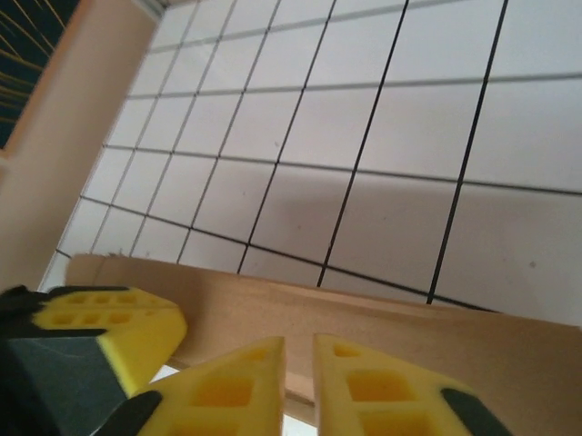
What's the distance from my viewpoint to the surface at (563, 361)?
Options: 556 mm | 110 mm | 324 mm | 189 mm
110 mm
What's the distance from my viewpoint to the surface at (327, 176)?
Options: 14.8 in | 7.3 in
14.8 in
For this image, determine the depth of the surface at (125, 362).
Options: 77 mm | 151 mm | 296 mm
151 mm
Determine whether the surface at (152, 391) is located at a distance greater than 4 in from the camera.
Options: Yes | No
No
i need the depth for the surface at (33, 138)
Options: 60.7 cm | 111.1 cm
60.7 cm
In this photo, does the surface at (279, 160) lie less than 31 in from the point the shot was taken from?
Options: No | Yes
Yes
